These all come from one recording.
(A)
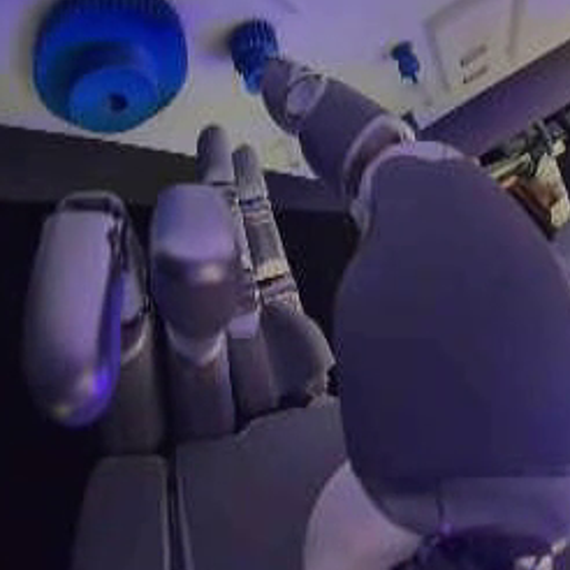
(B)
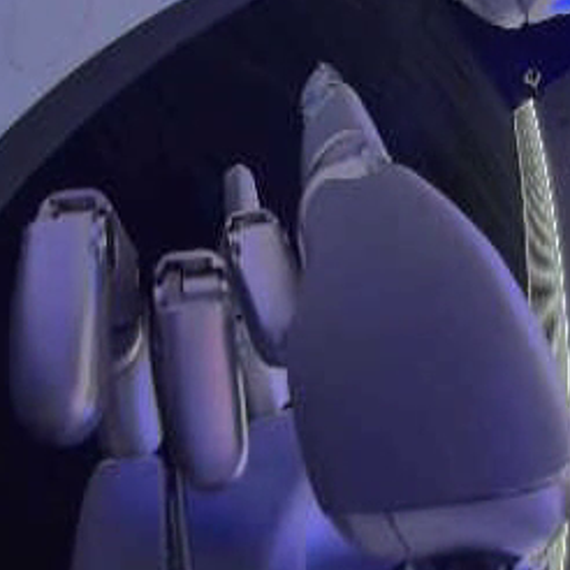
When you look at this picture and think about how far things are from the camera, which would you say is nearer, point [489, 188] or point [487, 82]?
Point [489, 188], it seems.
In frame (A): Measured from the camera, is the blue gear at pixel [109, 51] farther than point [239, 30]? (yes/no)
No.
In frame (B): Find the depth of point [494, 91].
210.8 cm, roughly.
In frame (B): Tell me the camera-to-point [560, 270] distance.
That's 130.0 cm.
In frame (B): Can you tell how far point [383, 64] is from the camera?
Its depth is about 129.0 cm.
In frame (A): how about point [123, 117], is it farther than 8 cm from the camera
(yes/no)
Yes.
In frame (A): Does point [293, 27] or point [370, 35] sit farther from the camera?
point [370, 35]
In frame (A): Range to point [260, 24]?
Somewhere near 11.8 cm.
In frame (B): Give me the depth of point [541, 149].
I'd estimate 175.1 cm.
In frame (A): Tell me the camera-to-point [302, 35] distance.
Approximately 13.5 cm.
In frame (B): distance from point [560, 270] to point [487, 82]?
Around 158.6 cm, point to point.
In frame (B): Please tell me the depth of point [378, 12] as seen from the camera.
Maybe 138.0 cm.
